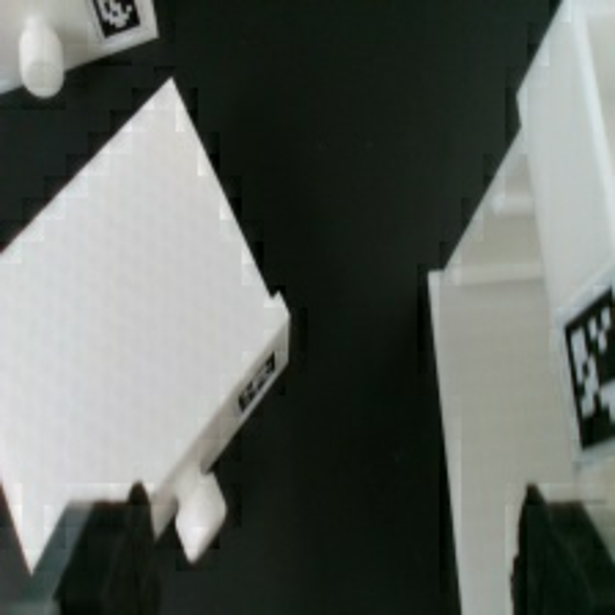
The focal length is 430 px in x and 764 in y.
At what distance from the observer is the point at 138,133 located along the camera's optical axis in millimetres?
191

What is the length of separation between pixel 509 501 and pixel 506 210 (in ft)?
0.278

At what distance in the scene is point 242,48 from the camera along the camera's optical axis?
9.98 inches

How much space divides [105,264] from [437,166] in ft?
0.571

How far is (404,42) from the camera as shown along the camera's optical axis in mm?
261

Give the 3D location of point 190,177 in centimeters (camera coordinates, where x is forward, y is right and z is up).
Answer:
(18.9, -5.3, 3.1)

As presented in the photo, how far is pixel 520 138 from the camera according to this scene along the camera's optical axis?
0.155 meters

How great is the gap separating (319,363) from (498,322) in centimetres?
9.5

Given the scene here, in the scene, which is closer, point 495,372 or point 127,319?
point 127,319

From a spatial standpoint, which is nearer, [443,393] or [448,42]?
[443,393]

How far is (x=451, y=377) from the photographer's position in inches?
8.75

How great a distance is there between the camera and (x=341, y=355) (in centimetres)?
22.2

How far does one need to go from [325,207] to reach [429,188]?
0.195 ft

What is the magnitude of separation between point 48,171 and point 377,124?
0.590 ft

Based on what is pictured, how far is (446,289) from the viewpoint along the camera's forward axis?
0.759 feet

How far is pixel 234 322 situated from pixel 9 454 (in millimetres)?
87

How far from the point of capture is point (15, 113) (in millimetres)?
237

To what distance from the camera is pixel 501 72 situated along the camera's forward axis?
261 mm

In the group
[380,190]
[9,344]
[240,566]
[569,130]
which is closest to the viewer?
[569,130]

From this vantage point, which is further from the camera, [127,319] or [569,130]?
[127,319]

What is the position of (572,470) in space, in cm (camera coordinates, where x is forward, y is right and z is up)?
(21.8, 13.0, -4.7)

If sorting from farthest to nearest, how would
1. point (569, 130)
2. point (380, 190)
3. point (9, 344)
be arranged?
1. point (380, 190)
2. point (9, 344)
3. point (569, 130)

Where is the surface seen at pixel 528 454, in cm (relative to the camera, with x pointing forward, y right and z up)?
(21.7, 10.8, -4.3)
